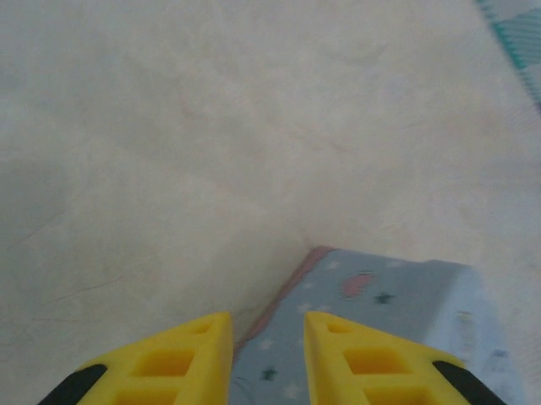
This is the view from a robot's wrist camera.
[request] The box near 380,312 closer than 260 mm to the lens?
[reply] yes
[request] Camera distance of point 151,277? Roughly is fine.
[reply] 129 mm
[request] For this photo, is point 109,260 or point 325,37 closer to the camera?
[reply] point 109,260
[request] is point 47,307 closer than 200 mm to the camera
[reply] yes
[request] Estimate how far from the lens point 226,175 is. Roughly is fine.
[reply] 148 mm
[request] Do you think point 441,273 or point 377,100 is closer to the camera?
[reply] point 441,273
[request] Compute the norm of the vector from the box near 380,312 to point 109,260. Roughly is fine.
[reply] 100 mm
